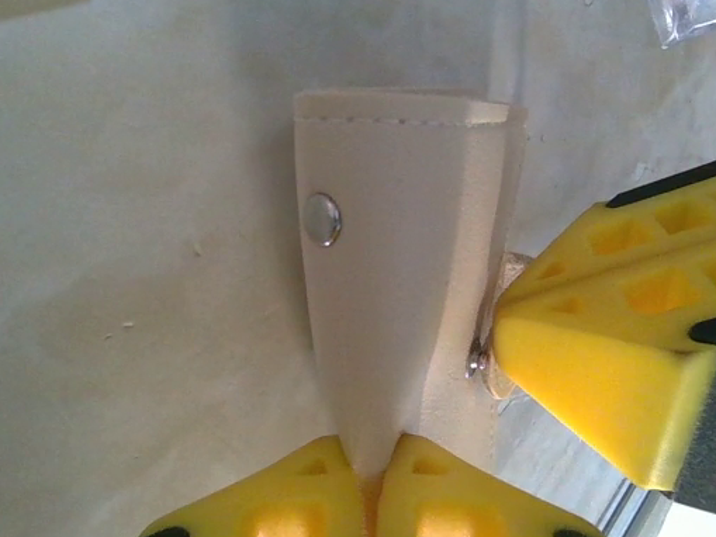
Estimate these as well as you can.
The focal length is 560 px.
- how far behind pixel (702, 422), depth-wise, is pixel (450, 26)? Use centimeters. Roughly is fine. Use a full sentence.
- From the camera, pixel (450, 26) is more distant than pixel (702, 422) by 4 cm.
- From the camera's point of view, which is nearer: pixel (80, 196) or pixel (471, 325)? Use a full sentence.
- In this photo, of pixel (80, 196) and pixel (471, 325), the one closer to the camera is pixel (80, 196).
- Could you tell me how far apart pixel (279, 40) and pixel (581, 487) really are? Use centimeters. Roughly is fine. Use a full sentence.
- A straight line from pixel (279, 40) to pixel (581, 487) would be 22 cm long.
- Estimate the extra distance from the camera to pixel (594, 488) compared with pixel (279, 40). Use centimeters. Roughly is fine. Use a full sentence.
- Compared with pixel (279, 40), pixel (594, 488) is farther from the lens by 14 cm.
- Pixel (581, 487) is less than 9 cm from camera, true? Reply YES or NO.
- NO.
